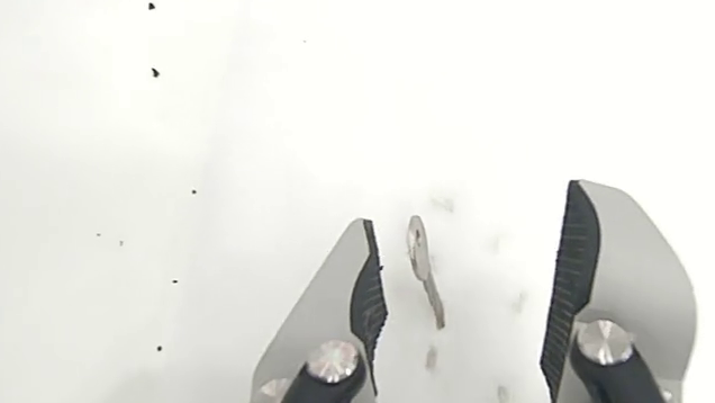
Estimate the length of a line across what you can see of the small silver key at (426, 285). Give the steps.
Real size ≈ 3.6 cm
Edges: (411, 217), (436, 328)
Size in the image = sqrt((436 - 411)^2 + (328 - 217)^2) = 114 px
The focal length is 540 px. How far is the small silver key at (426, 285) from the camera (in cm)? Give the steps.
Distance = focal length * real size / size in the image = 540 * 3.6 / 114 = 17.1 cm
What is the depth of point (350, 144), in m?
0.18
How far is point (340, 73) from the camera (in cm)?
19.0
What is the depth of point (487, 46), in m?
0.20
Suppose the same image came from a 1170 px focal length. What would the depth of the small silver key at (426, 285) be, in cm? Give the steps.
Distance = focal length * real size / size in the image = 1170 * 3.6 / 114 = 36.9 cm
